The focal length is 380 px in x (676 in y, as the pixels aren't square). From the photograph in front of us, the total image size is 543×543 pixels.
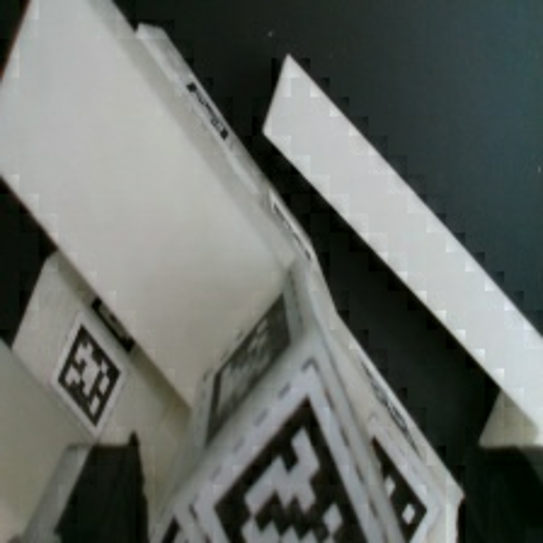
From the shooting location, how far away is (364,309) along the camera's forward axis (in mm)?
204

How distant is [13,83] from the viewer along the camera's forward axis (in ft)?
0.283

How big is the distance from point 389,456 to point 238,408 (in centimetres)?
5.1

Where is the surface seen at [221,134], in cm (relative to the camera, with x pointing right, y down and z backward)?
(-2.3, -3.3, -16.8)

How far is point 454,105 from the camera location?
0.632 feet

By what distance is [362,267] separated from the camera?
20.1cm

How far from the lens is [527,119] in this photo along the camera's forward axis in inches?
7.69

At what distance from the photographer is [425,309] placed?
206mm

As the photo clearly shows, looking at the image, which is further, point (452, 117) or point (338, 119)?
point (452, 117)

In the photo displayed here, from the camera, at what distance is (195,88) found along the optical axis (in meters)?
0.175

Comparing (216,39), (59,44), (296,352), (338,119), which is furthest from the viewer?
(216,39)

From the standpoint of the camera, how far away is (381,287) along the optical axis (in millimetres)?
203

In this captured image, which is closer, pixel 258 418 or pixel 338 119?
pixel 258 418

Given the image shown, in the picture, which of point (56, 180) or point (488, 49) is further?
point (488, 49)

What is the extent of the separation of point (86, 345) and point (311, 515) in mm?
126

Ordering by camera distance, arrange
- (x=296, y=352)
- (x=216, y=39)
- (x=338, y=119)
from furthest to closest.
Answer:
(x=216, y=39) > (x=338, y=119) > (x=296, y=352)

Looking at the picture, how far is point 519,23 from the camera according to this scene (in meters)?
0.189

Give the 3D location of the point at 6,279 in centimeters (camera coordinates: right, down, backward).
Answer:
(-13.5, 0.4, -19.2)

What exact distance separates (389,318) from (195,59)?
0.408 ft

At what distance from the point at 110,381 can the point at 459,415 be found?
0.181 meters

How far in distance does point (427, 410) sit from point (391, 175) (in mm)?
89

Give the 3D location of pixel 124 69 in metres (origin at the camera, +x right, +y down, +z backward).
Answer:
(-0.034, -0.025, -0.087)
